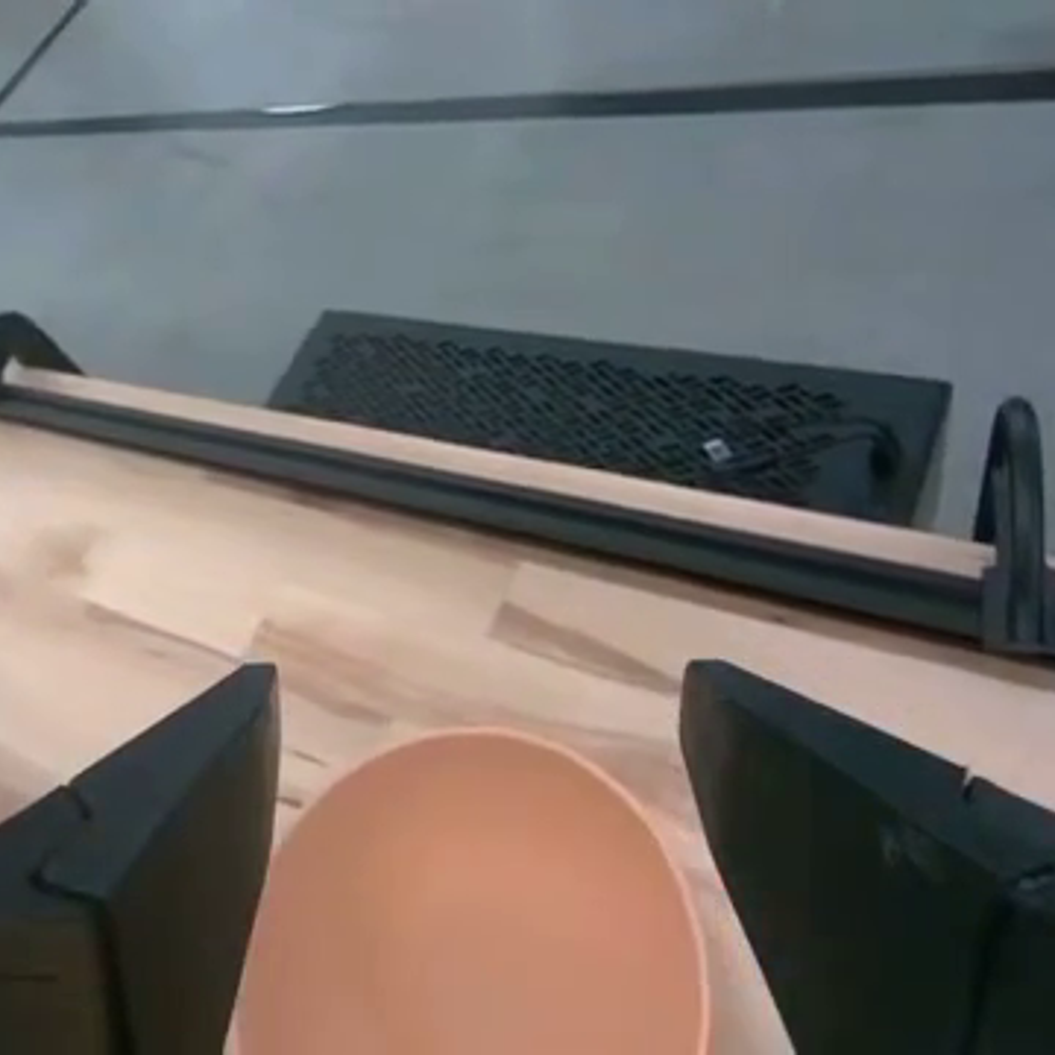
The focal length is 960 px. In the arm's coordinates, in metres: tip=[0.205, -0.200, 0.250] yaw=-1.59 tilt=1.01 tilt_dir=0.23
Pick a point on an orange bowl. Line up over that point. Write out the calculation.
Orange bowl: at (476, 912)
Spot straight below the gripper: (683, 987)
Gap right in the image ≈ -0.075 m
Gap up in the image ≈ 0.039 m
Image right, in the arm's axes = (cos(yaw), sin(yaw)) = (cos(-1.59), sin(-1.59)) = (-0.019, -1.000)
Image up, in the arm's axes = (-sin(yaw), cos(yaw)) = (1.000, -0.019)
Move = gap right · image right + gap up · image up = -0.075 · (-0.019, -1.000) + 0.039 · (1.000, -0.019) = (0.040, 0.074) m
Target = tip + move = (0.205, -0.200) + (0.040, 0.074) = (0.245, -0.126) m
Distance to move = √(0.040² + 0.074²) = 0.084 m
Lined up before the move (within 0.02 m)? 0.084 ≥ 0.02, so no
